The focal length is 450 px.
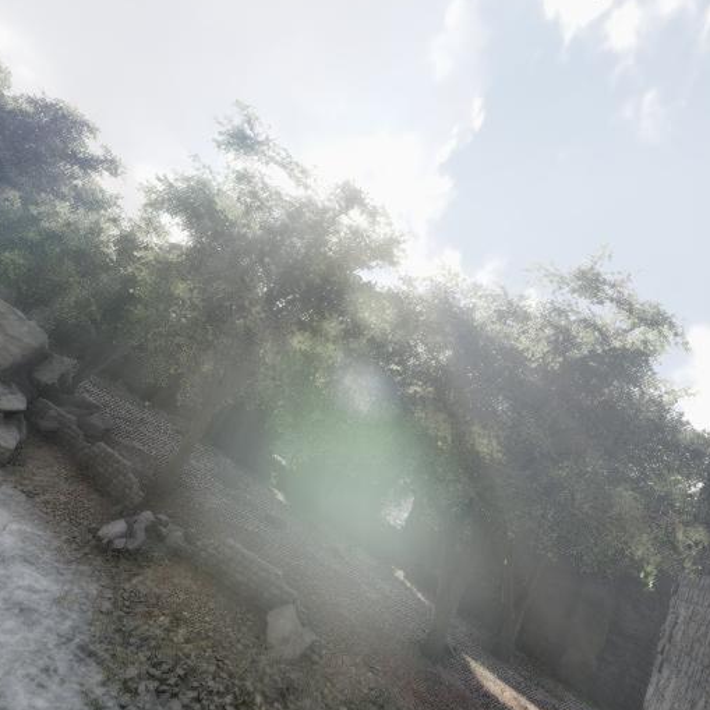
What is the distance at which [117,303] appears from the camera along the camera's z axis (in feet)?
62.0

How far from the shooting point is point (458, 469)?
13.2 metres

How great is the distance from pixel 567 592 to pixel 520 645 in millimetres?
3302

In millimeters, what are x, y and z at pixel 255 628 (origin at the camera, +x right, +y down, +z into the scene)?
(-2278, 6346, 10659)

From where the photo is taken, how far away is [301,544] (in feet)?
56.4

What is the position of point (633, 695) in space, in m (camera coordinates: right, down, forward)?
(12.06, 14.64, 19.24)

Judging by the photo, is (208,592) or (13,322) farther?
(13,322)

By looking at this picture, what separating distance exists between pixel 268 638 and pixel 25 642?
4.60m

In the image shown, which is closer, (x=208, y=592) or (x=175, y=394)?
(x=208, y=592)

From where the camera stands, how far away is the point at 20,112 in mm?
22989

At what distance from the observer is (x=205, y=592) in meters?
11.2

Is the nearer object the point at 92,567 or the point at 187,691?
the point at 187,691

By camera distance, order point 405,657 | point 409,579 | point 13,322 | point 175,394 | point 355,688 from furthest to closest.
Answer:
point 175,394 → point 409,579 → point 13,322 → point 405,657 → point 355,688

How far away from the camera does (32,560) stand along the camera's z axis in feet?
32.3

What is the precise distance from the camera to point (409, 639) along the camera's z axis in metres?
13.5

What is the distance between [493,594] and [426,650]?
1104 centimetres

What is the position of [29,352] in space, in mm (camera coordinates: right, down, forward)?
(-11869, -132, 16787)

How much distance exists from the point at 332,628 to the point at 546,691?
34.0 ft

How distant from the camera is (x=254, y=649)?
10007 millimetres

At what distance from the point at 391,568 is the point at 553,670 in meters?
8.02

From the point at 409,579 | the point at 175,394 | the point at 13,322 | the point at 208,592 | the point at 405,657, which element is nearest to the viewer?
the point at 208,592

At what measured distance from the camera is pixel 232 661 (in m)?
9.42

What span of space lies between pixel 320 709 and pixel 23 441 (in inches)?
457
